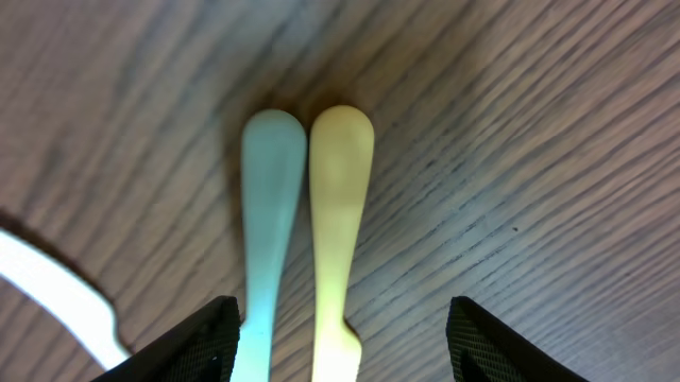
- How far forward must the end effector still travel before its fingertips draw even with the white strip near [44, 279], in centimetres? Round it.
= 4
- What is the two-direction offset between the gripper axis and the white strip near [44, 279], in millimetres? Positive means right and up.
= (-123, -23)
